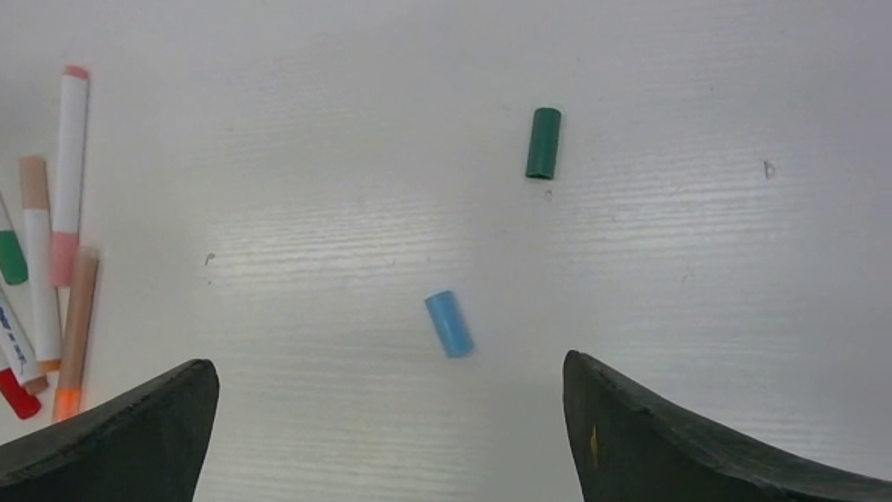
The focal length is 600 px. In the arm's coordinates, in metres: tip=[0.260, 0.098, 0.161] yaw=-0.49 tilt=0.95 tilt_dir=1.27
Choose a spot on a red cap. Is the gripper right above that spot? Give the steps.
Red cap: pixel (22, 402)
Where the gripper would land: (473, 348)
Gap right in the picture ≈ -0.260 m
Gap up in the picture ≈ -0.032 m
Picture right, in the arm's axes = (cos(yaw), sin(yaw)) = (cos(-0.49), sin(-0.49)) = (0.882, -0.471)
Picture up, in the arm's axes = (-sin(yaw), cos(yaw)) = (0.471, 0.882)
Move = gap right × picture right + gap up × picture up = -0.260 × (0.882, -0.471) + (-0.032) × (0.471, 0.882) = (-0.244, 0.094) m
New position = tip + move = (0.260, 0.098) + (-0.244, 0.094) = (0.016, 0.192) m
Length of the move = √((-0.244)² + 0.094²) = 0.261 m
Lined up (within 0.02 m)? 0.261 ≥ 0.02, so no
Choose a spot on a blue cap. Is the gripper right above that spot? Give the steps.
Blue cap: pixel (444, 311)
Where the gripper would land: (473, 348)
Gap right in the picture ≈ -0.013 m
Gap up in the picture ≈ 0.017 m
Picture right, in the arm's axes = (cos(yaw), sin(yaw)) = (cos(-0.49), sin(-0.49)) = (0.882, -0.471)
Picture up, in the arm's axes = (-sin(yaw), cos(yaw)) = (0.471, 0.882)
Move = gap right × picture right + gap up × picture up = -0.013 × (0.882, -0.471) + 0.017 × (0.471, 0.882) = (-0.003, 0.021) m
New position = tip + move = (0.260, 0.098) + (-0.003, 0.021) = (0.257, 0.119) m
Length of the move = √((-0.003)² + 0.021²) = 0.021 m
Lined up (within 0.02 m)? 0.021 ≥ 0.02, so no
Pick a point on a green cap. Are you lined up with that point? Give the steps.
Green cap: pixel (5, 244)
Where the gripper would land: (473, 348)
Gap right in the picture ≈ -0.267 m
Gap up in the picture ≈ 0.059 m
Picture right, in the arm's axes = (cos(yaw), sin(yaw)) = (cos(-0.49), sin(-0.49)) = (0.882, -0.471)
Picture up, in the arm's axes = (-sin(yaw), cos(yaw)) = (0.471, 0.882)
Move = gap right × picture right + gap up × picture up = -0.267 × (0.882, -0.471) + 0.059 × (0.471, 0.882) = (-0.208, 0.178) m
New position = tip + move = (0.260, 0.098) + (-0.208, 0.178) = (0.052, 0.276) m
Length of the move = √((-0.208)² + 0.178²) = 0.274 m
Lined up (within 0.02 m)? 0.274 ≥ 0.02, so no
